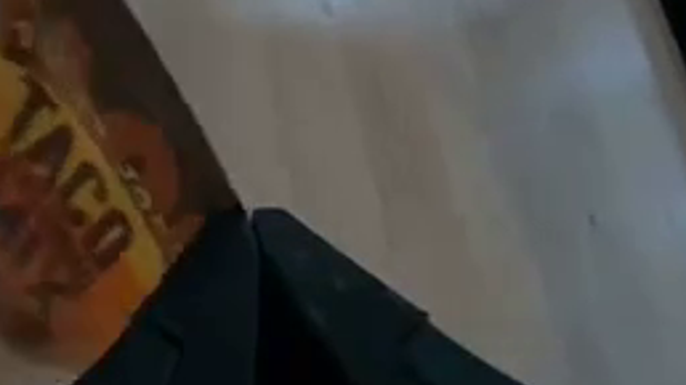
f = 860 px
**the depth at the spot at pixel (291, 110)?**
approximately 32.0 centimeters

**Need depth of the spot at pixel (216, 269) from the camera.**
approximately 8.5 centimeters

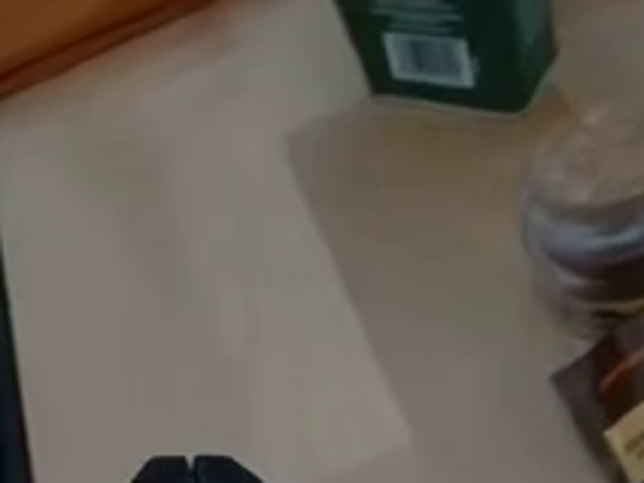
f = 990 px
**the depth at the spot at pixel (183, 71)?**
approximately 41.8 centimeters

**Need depth of the spot at pixel (490, 89) from the camera.**
approximately 33.7 centimeters

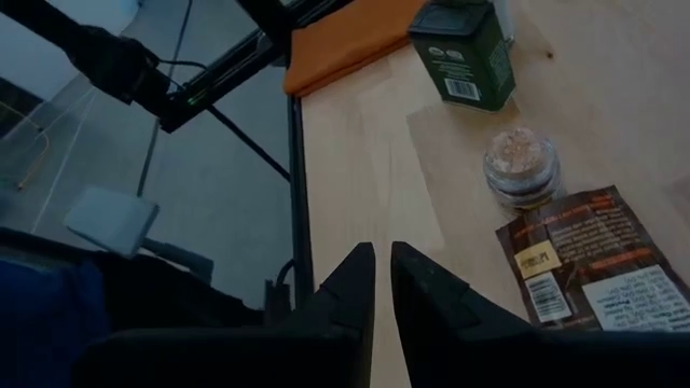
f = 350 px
**the depth at the spot at pixel (159, 188)?**
approximately 219.7 centimeters

**Need depth of the spot at pixel (348, 101) from the camera.**
approximately 38.5 centimeters

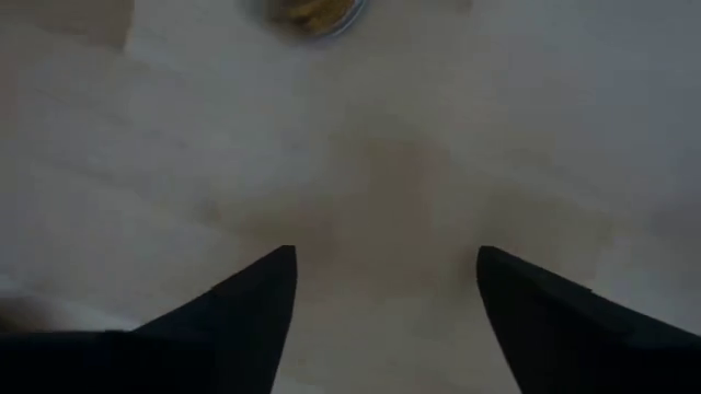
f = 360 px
**the depth at the spot at pixel (477, 293)?**
approximately 11.5 centimeters

**Need depth of the spot at pixel (61, 253) from the camera.**
approximately 12.2 centimeters

